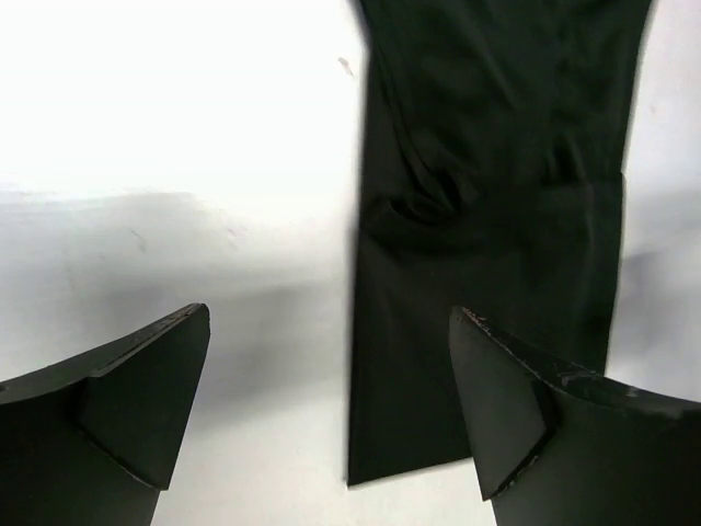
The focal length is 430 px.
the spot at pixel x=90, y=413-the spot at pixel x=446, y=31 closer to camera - The spot at pixel x=90, y=413.
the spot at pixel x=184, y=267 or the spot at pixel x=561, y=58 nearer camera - The spot at pixel x=184, y=267.
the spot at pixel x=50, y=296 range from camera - 0.19 m.
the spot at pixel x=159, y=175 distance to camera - 0.20 m.
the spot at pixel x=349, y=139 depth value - 0.24 m.
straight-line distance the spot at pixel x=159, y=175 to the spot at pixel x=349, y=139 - 0.10 m.
